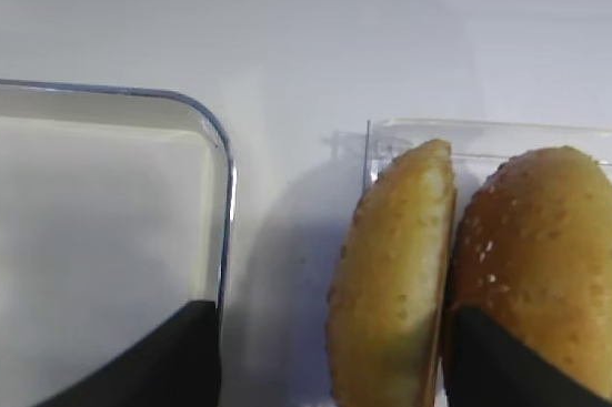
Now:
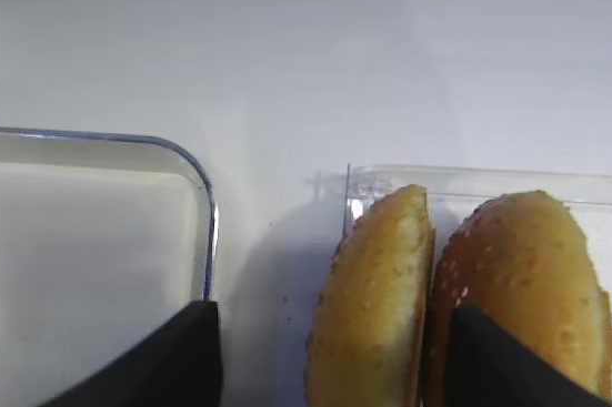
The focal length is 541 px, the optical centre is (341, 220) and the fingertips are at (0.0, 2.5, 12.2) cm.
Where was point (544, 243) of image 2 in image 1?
[573, 195]
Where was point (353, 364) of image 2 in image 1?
[377, 314]
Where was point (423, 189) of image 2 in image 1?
[447, 143]
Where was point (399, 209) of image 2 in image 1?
[423, 161]
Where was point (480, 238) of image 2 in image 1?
[506, 193]
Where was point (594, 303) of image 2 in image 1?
out of view
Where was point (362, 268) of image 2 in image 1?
[386, 219]
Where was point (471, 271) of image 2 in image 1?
[496, 225]
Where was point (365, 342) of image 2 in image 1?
[389, 292]
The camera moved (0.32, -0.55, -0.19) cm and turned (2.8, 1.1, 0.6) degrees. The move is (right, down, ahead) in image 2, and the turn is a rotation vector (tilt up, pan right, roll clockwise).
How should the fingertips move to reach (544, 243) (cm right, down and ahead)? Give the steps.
Match in image 1: (573, 195)
Lens distortion: small
Corrected for the turn = (573, 195) rotated by (-2.8, -1.1, -0.6) degrees = (560, 219)
Parallax in y = 219 − 243 = -24 px
Pixels from centre = 219 − 220 = -1 px
Depth = (focal length × move down − pixels from centre × move ahead) / parallax = (541 × (-0.55) − (-1) × (-0.19)) / (-24) = (-297.55 − 0.19) / (-24) = -297.74 / (-24) = 12.4 cm
Right of the camera = (x − centre x) × depth / focal length = (544 − 341) × 12.4 / 541 = 4.7 cm
Down from the camera = (y − centre y) × depth / focal length = (243 − 220) × 12.4 / 541 = 0.5 cm
From the fingertips = (right, down, depth) − fingertips = (4.7, 0.5, 12.4) − (0.0, 2.5, 12.2) = (4.7, -2.0, 0.2) cm
Between the fingers? no
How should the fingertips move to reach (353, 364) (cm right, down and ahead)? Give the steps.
Match in image 1: (377, 314)
Lens distortion: small
Corrected for the turn = (377, 314) rotated by (-2.8, -1.1, -0.6) degrees = (368, 341)
Parallax in y = 341 − 364 = -23 px
Pixels from centre = 341 − 220 = 121 px
Depth = (focal length × move down − pixels from centre × move ahead) / parallax = (541 × (-0.55) − 121 × (-0.19)) / (-23) = (-297.55 − (-22.99)) / (-23) = -274.56 / (-23) = 11.9 cm
Right of the camera = (x − centre x) × depth / focal length = (353 − 341) × 11.9 / 541 = 0.3 cm
Down from the camera = (y − centre y) × depth / focal length = (364 − 220) × 11.9 / 541 = 3.2 cm
From the fingertips = (right, down, depth) − fingertips = (0.3, 3.2, 11.9) − (0.0, 2.5, 12.2) = (0.3, 0.7, -0.3) cm
Between the fingers? yes
